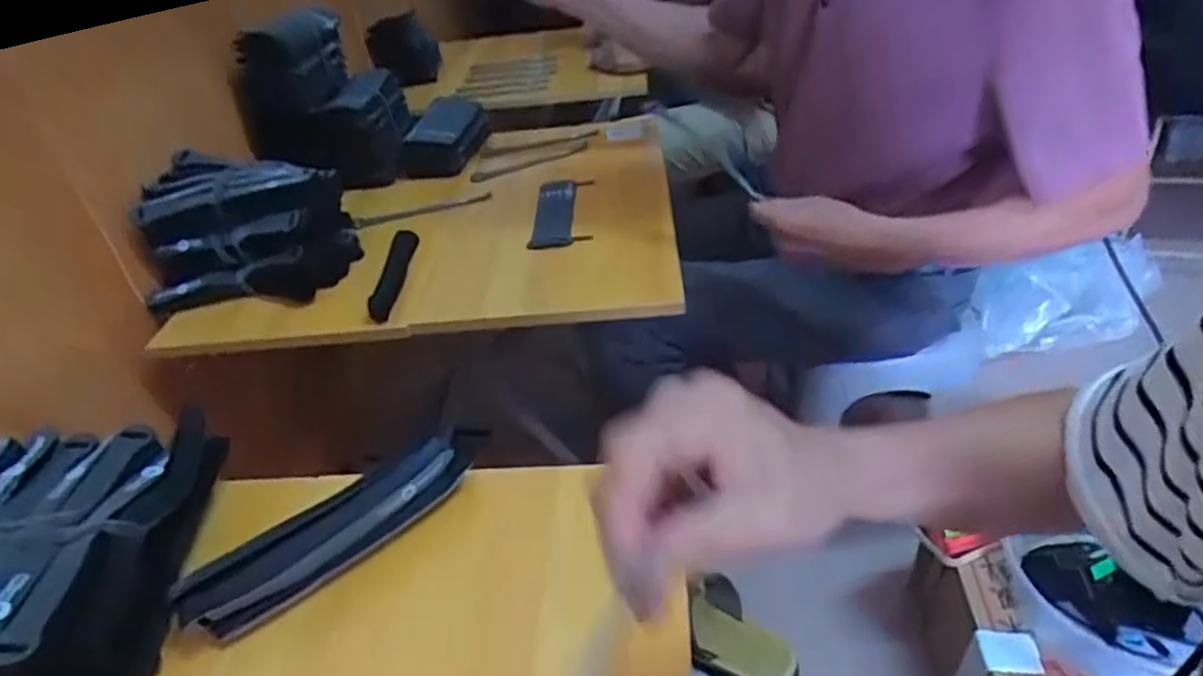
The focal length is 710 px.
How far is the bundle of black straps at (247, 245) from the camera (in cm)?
83.6
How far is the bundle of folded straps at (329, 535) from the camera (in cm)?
49.7
